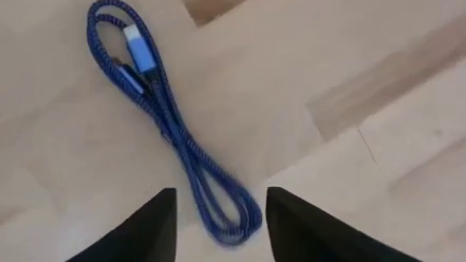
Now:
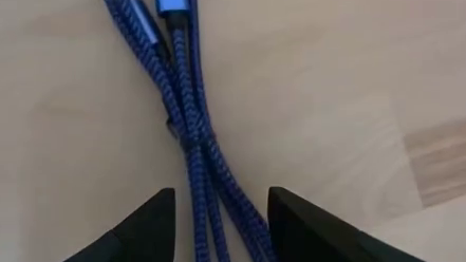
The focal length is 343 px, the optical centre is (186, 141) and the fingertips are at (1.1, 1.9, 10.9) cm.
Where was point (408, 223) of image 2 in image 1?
[316, 155]
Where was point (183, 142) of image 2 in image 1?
[173, 143]
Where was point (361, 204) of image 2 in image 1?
[286, 151]
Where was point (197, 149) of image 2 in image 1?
[182, 147]
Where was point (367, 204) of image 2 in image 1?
[289, 150]
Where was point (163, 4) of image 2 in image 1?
[140, 67]
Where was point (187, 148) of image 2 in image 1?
[177, 146]
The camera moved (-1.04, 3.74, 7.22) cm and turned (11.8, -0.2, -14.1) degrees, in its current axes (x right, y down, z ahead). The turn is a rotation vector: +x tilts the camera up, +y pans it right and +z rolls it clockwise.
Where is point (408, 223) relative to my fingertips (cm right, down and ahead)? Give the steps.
In image 1: (316, 155)
Lens distortion: small
Without the rotation = (316, 155) rotated by (-11.8, 0.2, 14.1) degrees = (306, 260)
Disparity in x = 306 − 408 = -102 px
Pixels from centre = 306 − 186 = 120 px
Depth = (focal length × move right − pixels from centre × move ahead) ÷ disparity = (343 × (-1.04) − 120 × 7.22) ÷ (-102) = (-356.72 − 866.4) ÷ (-102) = -1223.12 ÷ (-102) = 12.0 cm
Right of the camera = (x − centre x) × depth ÷ focal length = (408 − 186) × 12.0 ÷ 343 = 7.8 cm
Down from the camera = (y − centre y) × depth ÷ focal length = (223 − 141) × 12.0 ÷ 343 = 2.9 cm
From the fingertips = (right, down, depth) − fingertips = (7.8, 2.9, 12.0) − (1.1, 1.9, 10.9) = (6.7, 1.0, 1.1) cm
If I closed now, would that point be between the fingertips? no
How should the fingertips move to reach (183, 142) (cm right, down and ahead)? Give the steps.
In image 1: (173, 143)
Lens distortion: small
Without the rotation = (173, 143) rotated by (-11.8, 0.2, 14.1) degrees = (165, 211)
Disparity in y = 211 − 142 = 69 px
Pixels from centre = 211 − 141 = 70 px
Depth = (focal length × move down − pixels from centre × move ahead) ÷ disparity = (343 × 3.74 − 70 × 7.22) ÷ 69 = (1282.82 − 505.4) ÷ 69 = 777.42 ÷ 69 = 11.3 cm
Right of the camera = (x − centre x) × depth ÷ focal length = (183 − 186) × 11.3 ÷ 343 = -0.1 cm
Down from the camera = (y − centre y) × depth ÷ focal length = (142 − 141) × 11.3 ÷ 343 = 0.0 cm
From the fingertips = (right, down, depth) − fingertips = (-0.1, 0.0, 11.3) − (1.1, 1.9, 10.9) = (-1.2, -1.9, 0.4) cm
If I closed now, would that point be between the fingertips? maybe
